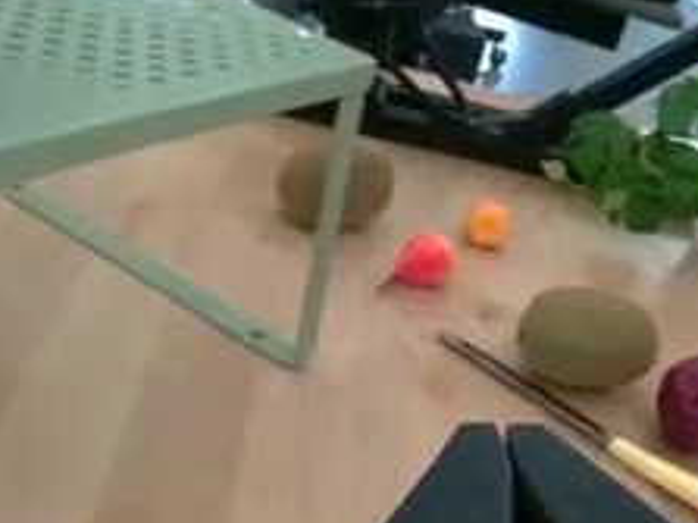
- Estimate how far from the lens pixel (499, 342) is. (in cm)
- 53.7 centimetres
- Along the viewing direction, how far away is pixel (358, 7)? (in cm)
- 73.3 centimetres
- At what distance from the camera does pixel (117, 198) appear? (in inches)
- 22.8 inches
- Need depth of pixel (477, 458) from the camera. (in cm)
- 9.4 centimetres
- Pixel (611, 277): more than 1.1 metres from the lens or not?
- no
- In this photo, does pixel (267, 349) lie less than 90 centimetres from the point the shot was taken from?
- yes
